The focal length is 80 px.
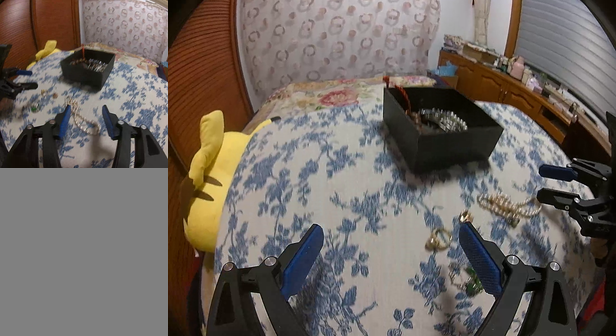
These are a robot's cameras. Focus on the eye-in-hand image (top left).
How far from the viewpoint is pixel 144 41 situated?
4.176 ft

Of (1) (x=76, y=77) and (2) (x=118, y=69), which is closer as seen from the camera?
(1) (x=76, y=77)

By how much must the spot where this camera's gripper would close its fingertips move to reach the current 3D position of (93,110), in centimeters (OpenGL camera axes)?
(1.3, -1.4, -3.2)

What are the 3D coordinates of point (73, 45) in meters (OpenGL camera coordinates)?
(-0.179, 0.677, -1.281)

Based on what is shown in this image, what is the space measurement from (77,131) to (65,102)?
0.074m

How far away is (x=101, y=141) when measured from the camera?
0.364 ft

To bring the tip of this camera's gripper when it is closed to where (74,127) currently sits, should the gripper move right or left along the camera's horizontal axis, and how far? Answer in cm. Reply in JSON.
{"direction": "left", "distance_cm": 2.5}

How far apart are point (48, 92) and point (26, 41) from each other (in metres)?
0.824

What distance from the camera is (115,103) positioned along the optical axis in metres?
0.167

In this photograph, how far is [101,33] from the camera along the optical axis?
1.763 metres

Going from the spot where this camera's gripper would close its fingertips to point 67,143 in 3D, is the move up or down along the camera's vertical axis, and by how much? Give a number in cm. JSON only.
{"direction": "down", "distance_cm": 6.4}

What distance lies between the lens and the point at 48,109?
16.6 centimetres

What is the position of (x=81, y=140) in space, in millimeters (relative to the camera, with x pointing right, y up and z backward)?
(-5, -100, -115)

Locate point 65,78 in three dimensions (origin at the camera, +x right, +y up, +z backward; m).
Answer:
(-0.057, 0.017, -0.246)

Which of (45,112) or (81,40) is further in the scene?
(81,40)

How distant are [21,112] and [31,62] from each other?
546 millimetres

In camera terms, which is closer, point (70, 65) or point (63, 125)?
point (63, 125)

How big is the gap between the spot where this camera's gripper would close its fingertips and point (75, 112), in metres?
0.043

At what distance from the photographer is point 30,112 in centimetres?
16.0

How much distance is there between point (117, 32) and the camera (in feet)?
5.062

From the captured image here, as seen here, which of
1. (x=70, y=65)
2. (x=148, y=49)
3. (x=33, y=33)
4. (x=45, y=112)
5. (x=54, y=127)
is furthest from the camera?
(x=148, y=49)

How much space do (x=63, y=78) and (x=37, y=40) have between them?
796mm

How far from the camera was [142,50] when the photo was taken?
1424 mm

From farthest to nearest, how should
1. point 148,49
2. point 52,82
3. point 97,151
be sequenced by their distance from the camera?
point 148,49 → point 52,82 → point 97,151

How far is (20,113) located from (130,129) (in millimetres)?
245

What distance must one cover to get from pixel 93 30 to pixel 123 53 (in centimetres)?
126.3

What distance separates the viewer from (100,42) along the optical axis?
1.949 metres
